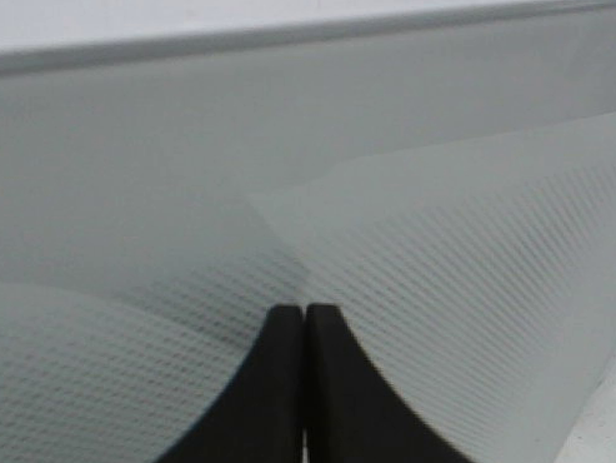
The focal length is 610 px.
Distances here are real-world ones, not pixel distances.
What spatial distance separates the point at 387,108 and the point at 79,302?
0.06 metres

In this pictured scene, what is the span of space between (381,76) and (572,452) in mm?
295

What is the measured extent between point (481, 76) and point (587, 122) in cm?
3.9

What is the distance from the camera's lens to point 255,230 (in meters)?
0.11

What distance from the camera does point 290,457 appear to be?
0.08 metres

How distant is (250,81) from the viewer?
0.09m

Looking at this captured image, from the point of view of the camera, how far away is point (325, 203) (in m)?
0.11

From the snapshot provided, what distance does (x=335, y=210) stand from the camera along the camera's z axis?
0.383 ft

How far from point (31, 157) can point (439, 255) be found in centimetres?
8.9

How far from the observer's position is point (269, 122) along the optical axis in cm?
9.9

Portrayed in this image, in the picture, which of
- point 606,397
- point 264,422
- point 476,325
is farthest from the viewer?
point 606,397

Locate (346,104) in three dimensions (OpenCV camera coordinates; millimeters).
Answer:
(7, -22, 104)

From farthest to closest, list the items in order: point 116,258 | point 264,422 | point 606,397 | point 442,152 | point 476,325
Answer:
point 606,397, point 476,325, point 442,152, point 116,258, point 264,422

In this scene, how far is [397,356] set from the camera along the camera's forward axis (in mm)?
156

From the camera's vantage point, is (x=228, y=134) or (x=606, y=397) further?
(x=606, y=397)

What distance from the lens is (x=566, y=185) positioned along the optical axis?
0.491 feet

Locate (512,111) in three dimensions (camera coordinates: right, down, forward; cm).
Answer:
(4.2, -2.4, 12.5)

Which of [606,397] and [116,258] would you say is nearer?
[116,258]

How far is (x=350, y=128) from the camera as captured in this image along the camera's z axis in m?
0.11

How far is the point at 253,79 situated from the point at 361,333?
0.231ft

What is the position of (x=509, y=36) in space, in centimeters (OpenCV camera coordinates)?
(3.7, -3.6, 11.2)

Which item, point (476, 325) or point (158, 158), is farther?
point (476, 325)

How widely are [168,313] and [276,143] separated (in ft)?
0.12
